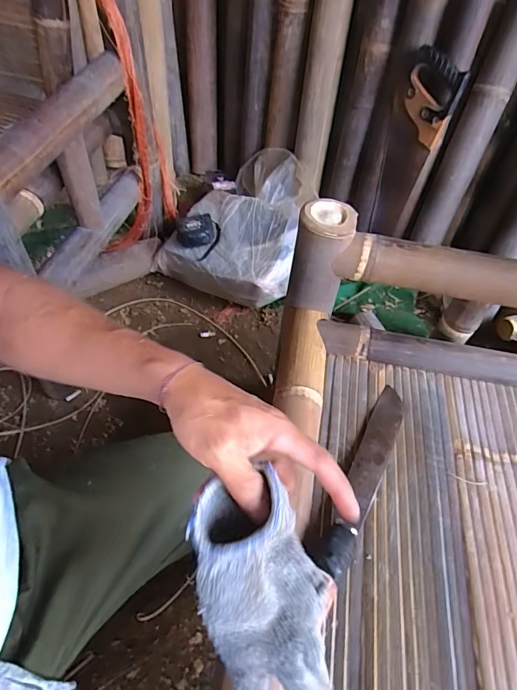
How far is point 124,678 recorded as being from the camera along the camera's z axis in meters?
0.624

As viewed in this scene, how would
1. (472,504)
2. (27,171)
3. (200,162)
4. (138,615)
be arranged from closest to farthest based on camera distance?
(472,504) → (27,171) → (138,615) → (200,162)

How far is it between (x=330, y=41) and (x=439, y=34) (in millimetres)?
231

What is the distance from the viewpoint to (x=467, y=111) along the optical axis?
0.859 m

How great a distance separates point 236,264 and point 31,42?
0.535 m

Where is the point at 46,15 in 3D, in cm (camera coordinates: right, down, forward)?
(-35.6, -55.2, 75.7)

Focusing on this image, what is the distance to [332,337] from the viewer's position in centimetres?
60.7

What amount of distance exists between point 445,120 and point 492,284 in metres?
0.516

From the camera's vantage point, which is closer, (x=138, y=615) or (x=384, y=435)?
(x=384, y=435)

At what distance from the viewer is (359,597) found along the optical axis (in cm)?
42.0

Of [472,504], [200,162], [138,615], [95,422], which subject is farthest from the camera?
[200,162]

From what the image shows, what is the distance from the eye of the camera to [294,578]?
0.328 metres

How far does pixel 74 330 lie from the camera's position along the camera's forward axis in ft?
1.143

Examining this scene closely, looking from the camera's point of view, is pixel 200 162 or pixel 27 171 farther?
pixel 200 162

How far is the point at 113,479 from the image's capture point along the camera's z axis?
0.484 metres

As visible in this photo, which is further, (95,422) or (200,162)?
(200,162)

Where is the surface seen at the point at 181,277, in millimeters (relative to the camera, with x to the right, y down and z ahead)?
(-187, -162, 1059)

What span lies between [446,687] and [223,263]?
0.816 m

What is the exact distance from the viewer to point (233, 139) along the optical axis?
1.236m

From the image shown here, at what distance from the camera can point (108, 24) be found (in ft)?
2.329

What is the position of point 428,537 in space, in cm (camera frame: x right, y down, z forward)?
(18.9, 21.5, 46.2)

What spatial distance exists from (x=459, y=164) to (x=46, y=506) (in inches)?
38.23

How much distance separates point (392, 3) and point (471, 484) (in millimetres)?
908
